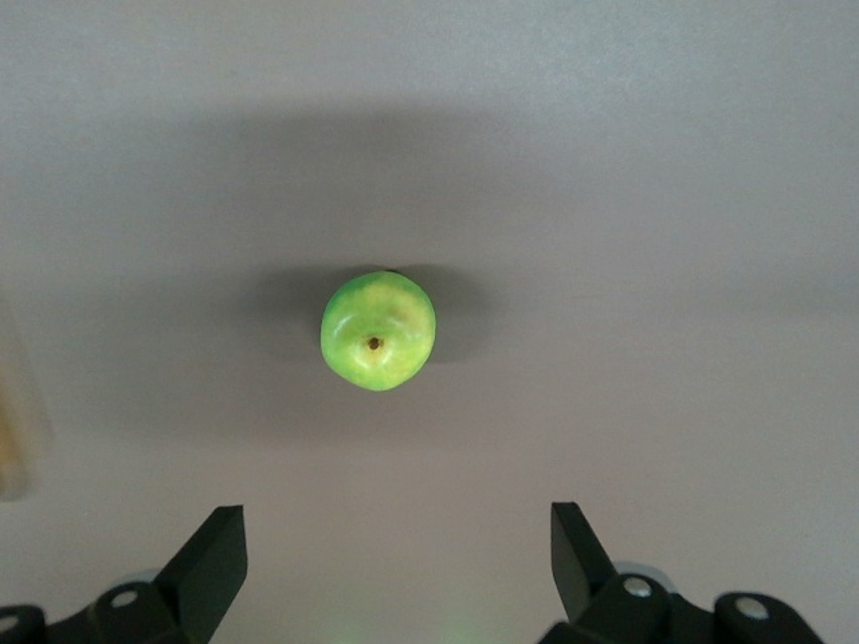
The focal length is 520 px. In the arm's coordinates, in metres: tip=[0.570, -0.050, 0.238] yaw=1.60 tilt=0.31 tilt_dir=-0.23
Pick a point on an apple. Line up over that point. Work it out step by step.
Apple: pixel (380, 315)
Spot straight below the gripper: (440, 272)
Gap right in the image ≈ -0.036 m
Gap up in the image ≈ -0.010 m
Image right, in the arm's axes = (cos(yaw), sin(yaw)) = (cos(1.60), sin(1.60)) = (-0.029, 1.000)
Image up, in the arm's axes = (-sin(yaw), cos(yaw)) = (-1.000, -0.029)
Move = gap right · image right + gap up · image up = -0.036 · (-0.029, 1.000) + (-0.010) · (-1.000, -0.029) = (0.011, -0.036) m
New position = tip + move = (0.570, -0.050) + (0.011, -0.036) = (0.581, -0.086) m
Length of the move = √(0.011² + (-0.036)²) = 0.038 m
Already lined up (within 0.02 m)? 0.038 ≥ 0.02, so no
